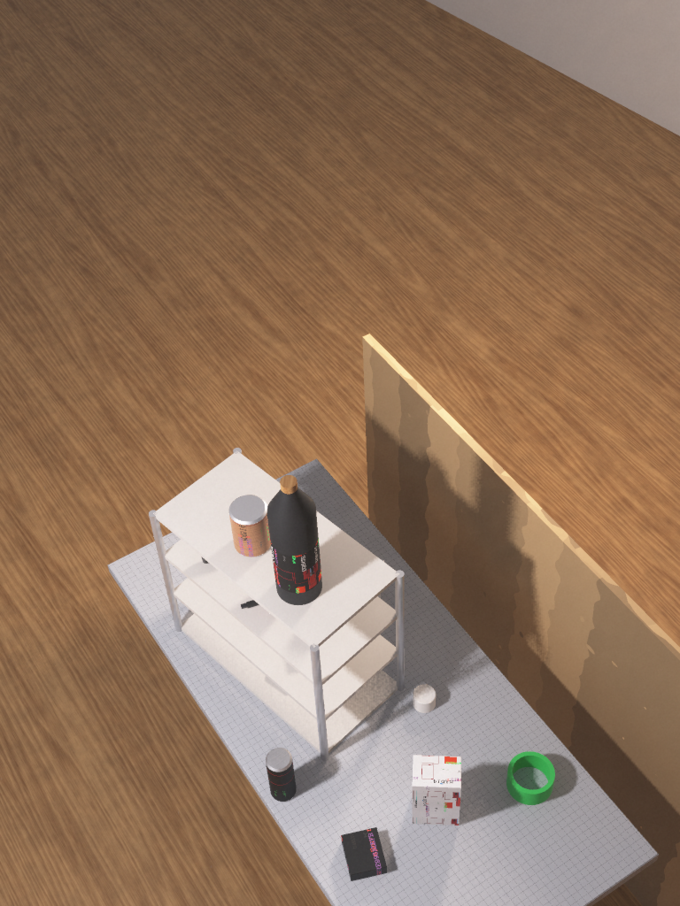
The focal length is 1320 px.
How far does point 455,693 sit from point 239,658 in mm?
477

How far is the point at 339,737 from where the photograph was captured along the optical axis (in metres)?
2.753

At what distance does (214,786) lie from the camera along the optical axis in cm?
340.6

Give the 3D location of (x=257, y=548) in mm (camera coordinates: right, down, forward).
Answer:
(-160, 186, 2547)

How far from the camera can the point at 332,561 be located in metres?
2.555

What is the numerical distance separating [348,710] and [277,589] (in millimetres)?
436

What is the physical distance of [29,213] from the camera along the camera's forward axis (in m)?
5.015

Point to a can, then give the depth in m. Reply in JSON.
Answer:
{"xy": [281, 774], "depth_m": 2.582}

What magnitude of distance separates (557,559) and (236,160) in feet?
9.645

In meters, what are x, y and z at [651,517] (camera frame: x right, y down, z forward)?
(0.930, 0.192, 3.934)

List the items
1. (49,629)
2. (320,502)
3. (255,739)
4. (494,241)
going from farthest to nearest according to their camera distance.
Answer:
(494,241) → (49,629) → (320,502) → (255,739)

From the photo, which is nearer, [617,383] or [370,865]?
[370,865]

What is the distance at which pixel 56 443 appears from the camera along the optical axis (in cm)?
422.2

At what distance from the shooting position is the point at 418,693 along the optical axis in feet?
9.130

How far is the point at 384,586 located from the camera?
98.87 inches

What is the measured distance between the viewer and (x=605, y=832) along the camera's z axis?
8.541 feet

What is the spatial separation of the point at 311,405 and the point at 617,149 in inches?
70.27

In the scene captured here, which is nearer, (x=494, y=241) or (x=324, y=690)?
(x=324, y=690)
